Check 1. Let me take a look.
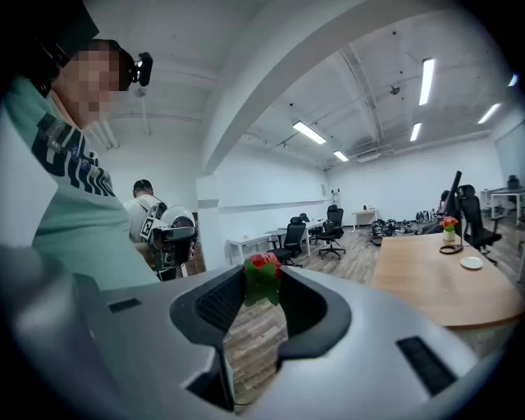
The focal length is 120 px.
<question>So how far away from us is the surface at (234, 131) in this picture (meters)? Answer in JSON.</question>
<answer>{"value_m": 1.23}</answer>
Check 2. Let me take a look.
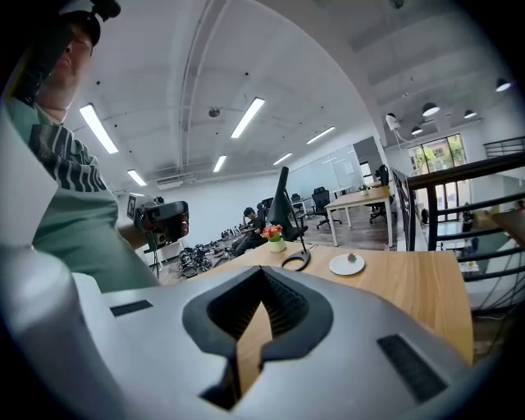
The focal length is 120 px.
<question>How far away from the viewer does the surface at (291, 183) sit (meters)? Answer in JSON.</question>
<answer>{"value_m": 6.69}</answer>
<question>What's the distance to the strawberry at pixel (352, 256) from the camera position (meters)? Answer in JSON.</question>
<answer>{"value_m": 0.47}</answer>
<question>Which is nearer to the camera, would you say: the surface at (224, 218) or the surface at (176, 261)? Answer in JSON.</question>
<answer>{"value": "surface at (176, 261)"}</answer>
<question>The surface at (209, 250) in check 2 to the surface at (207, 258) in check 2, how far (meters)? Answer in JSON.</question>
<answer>{"value_m": 1.20}</answer>
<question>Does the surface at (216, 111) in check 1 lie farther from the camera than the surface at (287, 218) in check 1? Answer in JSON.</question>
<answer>{"value": false}</answer>
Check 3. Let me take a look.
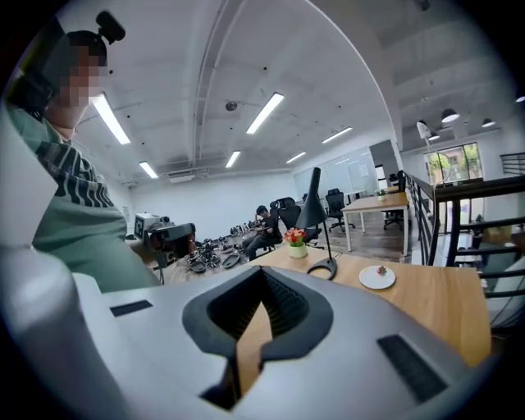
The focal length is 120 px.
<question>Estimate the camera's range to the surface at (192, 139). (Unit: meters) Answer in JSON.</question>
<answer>{"value_m": 3.04}</answer>
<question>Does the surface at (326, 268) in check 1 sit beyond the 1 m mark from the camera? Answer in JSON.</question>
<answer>{"value": true}</answer>
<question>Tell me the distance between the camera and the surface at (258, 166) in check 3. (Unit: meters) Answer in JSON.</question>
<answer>{"value_m": 5.95}</answer>
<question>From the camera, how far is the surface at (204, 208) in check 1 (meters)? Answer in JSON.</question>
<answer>{"value_m": 2.31}</answer>
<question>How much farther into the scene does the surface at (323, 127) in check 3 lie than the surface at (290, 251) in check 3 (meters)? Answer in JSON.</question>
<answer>{"value_m": 3.60}</answer>
